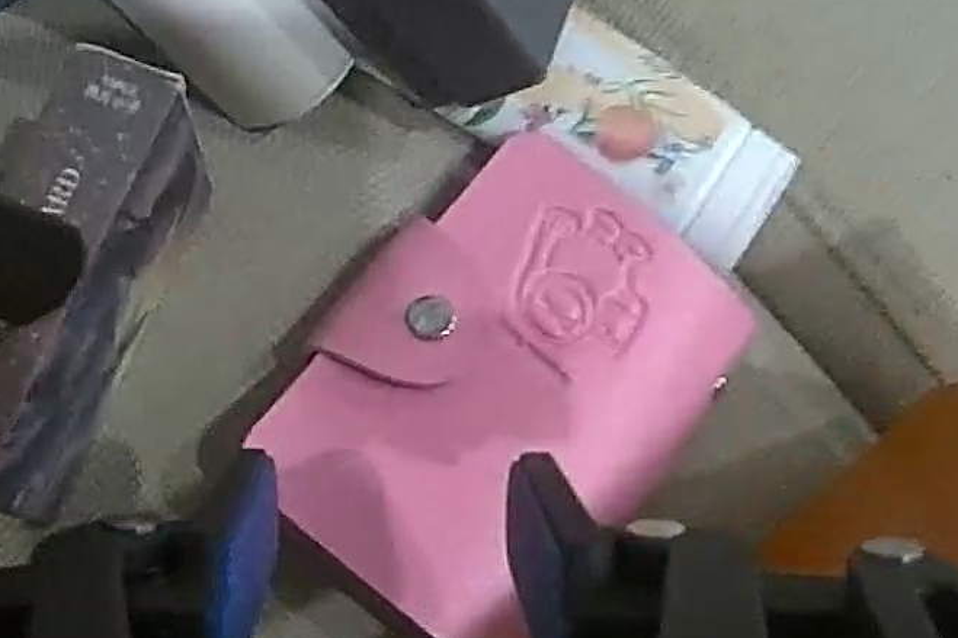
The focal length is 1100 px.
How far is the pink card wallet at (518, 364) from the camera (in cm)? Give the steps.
Physical size ≈ 10.1 cm
Edges: (354, 574), (641, 209)
Size in pixels = sqrt((641 - 354)^2 + (574 - 209)^2) = 464 px
Depth = focal length * physical size / size in pixels = 1100 * 10.1 / 464 = 23.9 cm
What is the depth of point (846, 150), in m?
0.28
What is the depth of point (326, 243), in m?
0.26
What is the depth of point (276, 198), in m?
0.26
